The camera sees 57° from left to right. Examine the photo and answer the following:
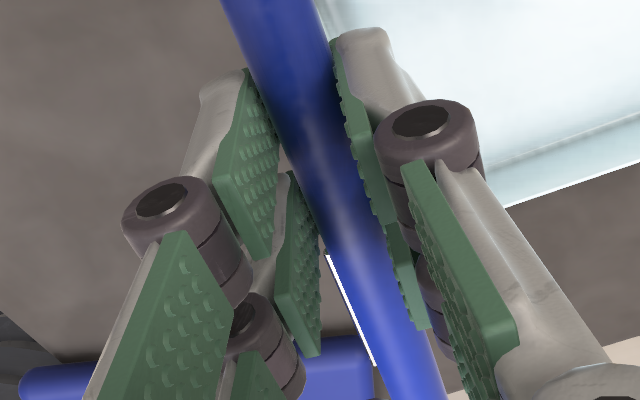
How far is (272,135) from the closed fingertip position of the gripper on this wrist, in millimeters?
17

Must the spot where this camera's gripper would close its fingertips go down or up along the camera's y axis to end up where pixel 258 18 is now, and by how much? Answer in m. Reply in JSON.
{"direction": "up", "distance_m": 0.030}

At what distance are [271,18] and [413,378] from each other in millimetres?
116

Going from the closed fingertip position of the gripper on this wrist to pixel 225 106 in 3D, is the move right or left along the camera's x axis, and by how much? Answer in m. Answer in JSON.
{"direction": "left", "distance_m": 0.021}

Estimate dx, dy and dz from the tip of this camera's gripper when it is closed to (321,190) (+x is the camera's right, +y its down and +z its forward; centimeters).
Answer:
(-0.1, 0.2, 0.2)

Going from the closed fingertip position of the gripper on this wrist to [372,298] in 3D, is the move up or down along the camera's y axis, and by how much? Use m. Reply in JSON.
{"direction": "down", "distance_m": 0.031}

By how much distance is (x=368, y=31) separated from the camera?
12.8 centimetres

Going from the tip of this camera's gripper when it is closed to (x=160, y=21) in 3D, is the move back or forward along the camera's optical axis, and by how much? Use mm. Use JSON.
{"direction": "forward", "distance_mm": 93}

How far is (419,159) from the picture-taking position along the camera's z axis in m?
0.087

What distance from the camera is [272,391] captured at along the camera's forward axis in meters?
0.112

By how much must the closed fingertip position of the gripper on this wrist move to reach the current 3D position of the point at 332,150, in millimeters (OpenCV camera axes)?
(1, -7, -4)

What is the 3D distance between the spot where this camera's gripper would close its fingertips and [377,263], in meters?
0.029

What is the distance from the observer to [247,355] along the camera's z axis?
0.356ft

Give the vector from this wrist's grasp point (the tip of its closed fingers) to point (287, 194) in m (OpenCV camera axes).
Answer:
(-0.010, 0.003, 0.010)

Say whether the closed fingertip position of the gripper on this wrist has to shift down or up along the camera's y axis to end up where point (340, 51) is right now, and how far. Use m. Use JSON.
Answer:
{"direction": "up", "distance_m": 0.027}

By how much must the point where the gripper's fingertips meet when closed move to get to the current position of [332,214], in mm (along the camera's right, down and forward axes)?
(1, 8, 6)

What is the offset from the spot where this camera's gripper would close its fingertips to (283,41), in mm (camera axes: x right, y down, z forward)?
(-9, -27, -19)

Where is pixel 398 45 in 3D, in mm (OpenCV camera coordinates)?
(31, -61, 237)
